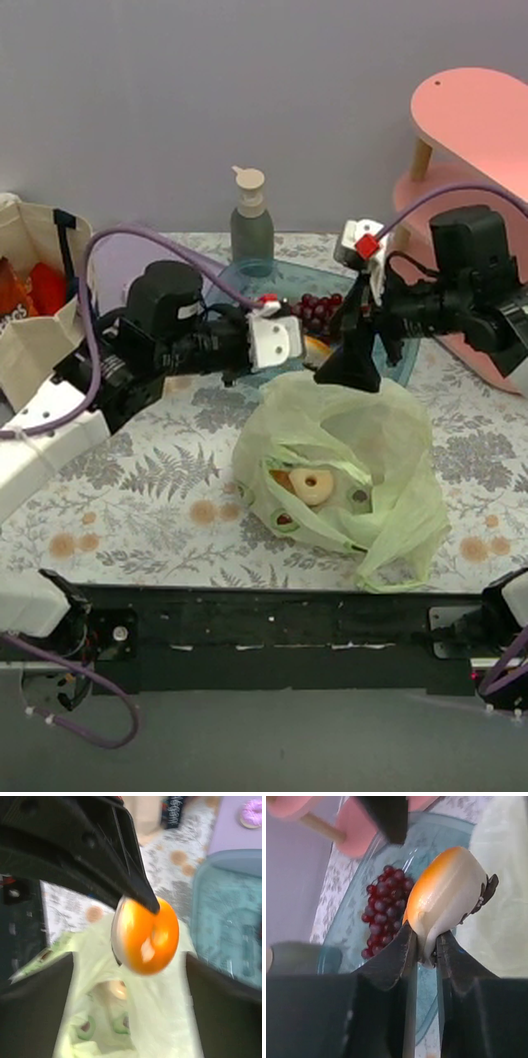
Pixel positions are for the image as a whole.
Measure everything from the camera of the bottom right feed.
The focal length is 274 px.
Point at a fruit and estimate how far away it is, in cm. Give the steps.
Position in the image: (446, 892)
Endpoints: (416, 933), (476, 861)
Apparent size = √((476 - 416)² + (933 - 861)²) = 94 px
Actual size ≈ 4.0 cm
Distance = focal length · actual size / apparent size = 274 · 4.0 / 94 = 11.7 cm
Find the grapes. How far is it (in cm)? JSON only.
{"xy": [383, 913], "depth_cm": 46.2}
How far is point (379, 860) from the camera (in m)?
0.58
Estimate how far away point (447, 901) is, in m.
0.11
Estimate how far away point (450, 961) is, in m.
0.09
